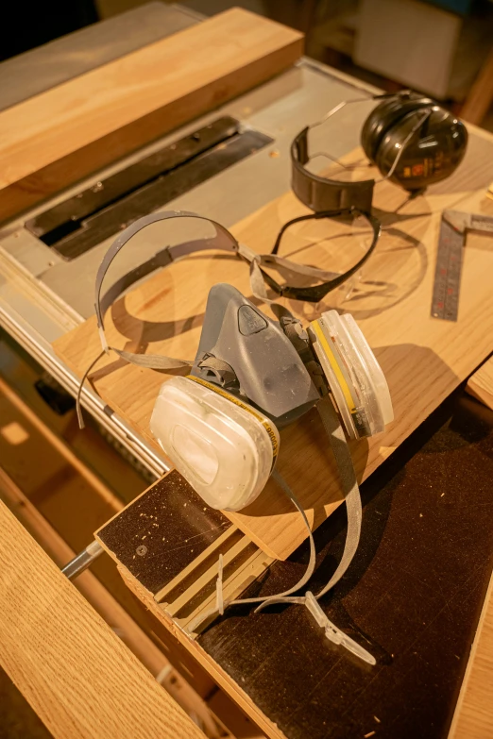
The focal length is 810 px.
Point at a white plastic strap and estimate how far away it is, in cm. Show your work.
Location: (347, 553)
Edges: (299, 604), (330, 398)
Size in pixels = √((330 - 299)² + (604 - 398)²) = 208 px
True size ≈ 15.4 cm
Depth = focal length × true size / size in pixels = 810 × 15.4 / 208 = 60.0 cm
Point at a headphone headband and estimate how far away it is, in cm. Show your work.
Location: (325, 186)
Edges: (291, 160), (368, 211)
Size in pixels = √((368 - 291)² + (211 - 160)²) = 92 px
True size ≈ 8.7 cm
Depth = focal length × true size / size in pixels = 810 × 8.7 / 92 = 76.6 cm
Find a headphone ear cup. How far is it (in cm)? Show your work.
Location: (423, 147)
Edges: (383, 176), (460, 121)
Size in pixels = √((460 - 383)² + (176 - 121)²) = 95 px
True size ≈ 8.5 cm
Depth = focal length × true size / size in pixels = 810 × 8.5 / 95 = 72.5 cm
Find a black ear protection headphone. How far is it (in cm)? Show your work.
Location: (389, 147)
Edges: (293, 189), (461, 123)
Size in pixels = √((461 - 293)² + (189 - 123)²) = 180 px
True size ≈ 16.6 cm
Depth = focal length × true size / size in pixels = 810 × 16.6 / 180 = 74.7 cm
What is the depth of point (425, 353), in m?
0.686
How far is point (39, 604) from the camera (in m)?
0.594
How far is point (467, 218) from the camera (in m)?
0.774
